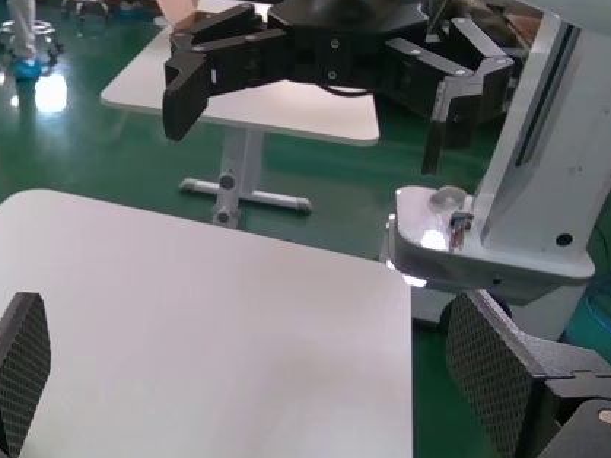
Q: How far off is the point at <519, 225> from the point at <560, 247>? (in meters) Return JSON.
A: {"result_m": 0.143}
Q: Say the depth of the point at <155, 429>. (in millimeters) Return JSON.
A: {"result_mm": 581}
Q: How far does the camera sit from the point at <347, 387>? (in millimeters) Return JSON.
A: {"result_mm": 679}
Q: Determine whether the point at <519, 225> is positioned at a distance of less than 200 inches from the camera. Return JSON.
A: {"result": true}
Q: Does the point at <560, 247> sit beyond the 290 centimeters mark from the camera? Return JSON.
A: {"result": false}
